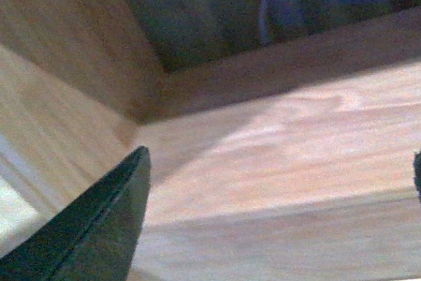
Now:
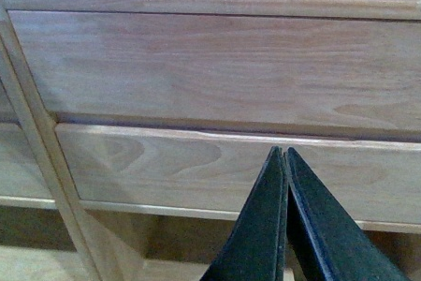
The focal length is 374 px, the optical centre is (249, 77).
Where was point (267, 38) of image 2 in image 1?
[358, 225]
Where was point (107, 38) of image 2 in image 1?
[197, 248]
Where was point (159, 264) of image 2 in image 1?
out of view
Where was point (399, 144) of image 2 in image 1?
out of view
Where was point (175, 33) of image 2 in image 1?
[262, 235]
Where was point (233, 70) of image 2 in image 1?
[329, 253]
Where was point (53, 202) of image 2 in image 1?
out of view
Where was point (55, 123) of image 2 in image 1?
out of view
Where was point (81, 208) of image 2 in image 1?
out of view
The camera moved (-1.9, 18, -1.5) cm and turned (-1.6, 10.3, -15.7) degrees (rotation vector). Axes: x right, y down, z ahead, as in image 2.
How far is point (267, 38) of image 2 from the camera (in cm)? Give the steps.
In image 1: (358, 225)
Lens distortion: small
With the camera's turn undone = (358, 225) rotated by (1.6, -10.3, 15.7) degrees = (247, 224)
Shift in y = 224 - 38 = 186 px
Pixels from centre = 224 - 77 = 147 px
Depth = (focal length * move down - pixels from centre * move ahead) / shift = (374 * 18 - 147 * (-1.5)) / 186 = (6732 - (-220.5)) / 186 = 6952.5 / 186 = 37.4 cm
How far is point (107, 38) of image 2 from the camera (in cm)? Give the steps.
In image 1: (197, 248)
Lens distortion: small
With the camera's turn undone = (197, 248) rotated by (1.6, -10.3, 15.7) degrees = (82, 214)
Shift in y = 214 - 38 = 176 px
Pixels from centre = 214 - 77 = 137 px
Depth = (focal length * move down - pixels from centre * move ahead) / shift = (374 * 18 - 137 * (-1.5)) / 176 = (6732 - (-205.5)) / 176 = 6937.5 / 176 = 39.4 cm
